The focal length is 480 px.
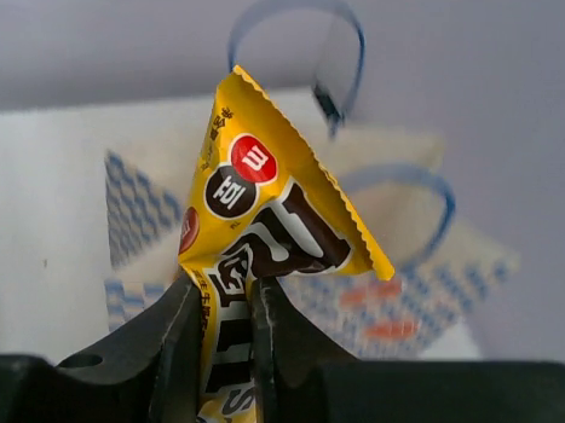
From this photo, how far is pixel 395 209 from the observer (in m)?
0.46

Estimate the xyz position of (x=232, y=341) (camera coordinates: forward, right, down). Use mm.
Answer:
(124, -13, 34)

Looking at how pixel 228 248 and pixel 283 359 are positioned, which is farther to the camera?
pixel 228 248

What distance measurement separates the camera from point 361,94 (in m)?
0.78

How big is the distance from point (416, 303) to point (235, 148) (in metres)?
0.27

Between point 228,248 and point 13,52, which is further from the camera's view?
point 13,52

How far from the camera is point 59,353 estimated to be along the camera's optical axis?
48.0 cm

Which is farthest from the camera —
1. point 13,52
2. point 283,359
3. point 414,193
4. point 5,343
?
point 13,52

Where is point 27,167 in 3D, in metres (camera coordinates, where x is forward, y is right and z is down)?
(0.599, -0.335, -0.058)

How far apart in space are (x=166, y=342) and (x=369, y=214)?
418 millimetres

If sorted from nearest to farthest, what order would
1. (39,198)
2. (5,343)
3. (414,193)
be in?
(414,193) → (5,343) → (39,198)

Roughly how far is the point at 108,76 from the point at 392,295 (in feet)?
1.90

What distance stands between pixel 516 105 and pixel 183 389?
1.733ft

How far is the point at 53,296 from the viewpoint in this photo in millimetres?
512

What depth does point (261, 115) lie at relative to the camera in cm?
12.0

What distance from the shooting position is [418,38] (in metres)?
0.64

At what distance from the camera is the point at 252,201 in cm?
12.0

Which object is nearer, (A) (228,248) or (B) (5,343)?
(A) (228,248)

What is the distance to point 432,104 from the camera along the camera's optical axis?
63.6 centimetres

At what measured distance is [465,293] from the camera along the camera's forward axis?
347 mm

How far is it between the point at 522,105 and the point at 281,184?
0.48m

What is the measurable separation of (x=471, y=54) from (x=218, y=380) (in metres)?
0.55

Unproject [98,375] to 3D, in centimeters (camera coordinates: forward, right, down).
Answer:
(6.3, -2.5, 2.2)
